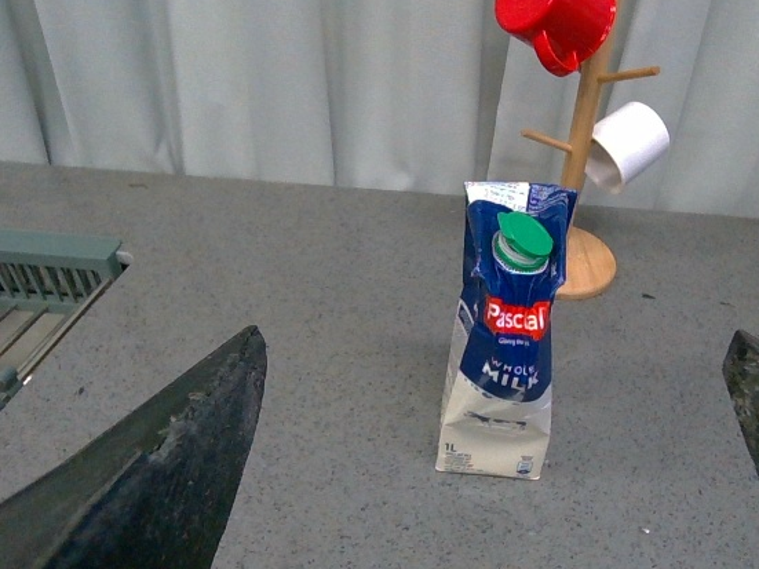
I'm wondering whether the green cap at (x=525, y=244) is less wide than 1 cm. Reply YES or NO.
NO
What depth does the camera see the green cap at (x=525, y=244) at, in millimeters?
Roughly 288 mm from the viewpoint.
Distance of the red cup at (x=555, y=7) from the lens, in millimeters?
400 mm, roughly.
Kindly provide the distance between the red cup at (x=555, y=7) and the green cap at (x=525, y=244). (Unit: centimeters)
Approximately 21.0 cm.
